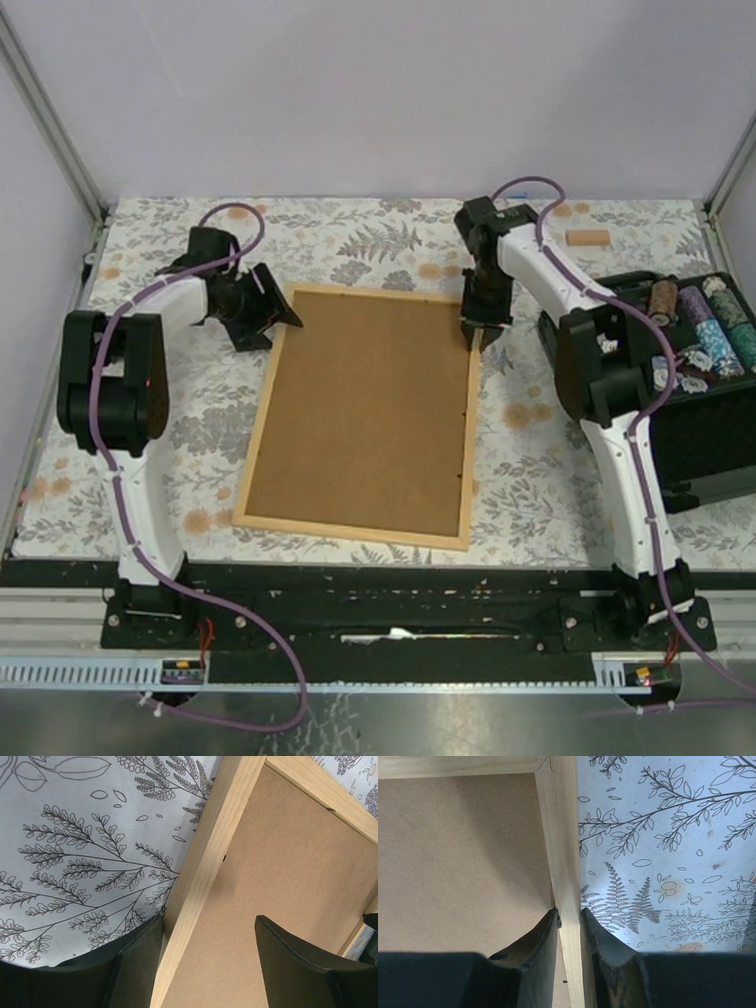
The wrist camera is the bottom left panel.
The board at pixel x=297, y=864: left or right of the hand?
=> Right
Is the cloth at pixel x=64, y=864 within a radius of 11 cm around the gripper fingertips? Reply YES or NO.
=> YES
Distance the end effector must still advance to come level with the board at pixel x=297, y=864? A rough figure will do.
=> About 6 cm
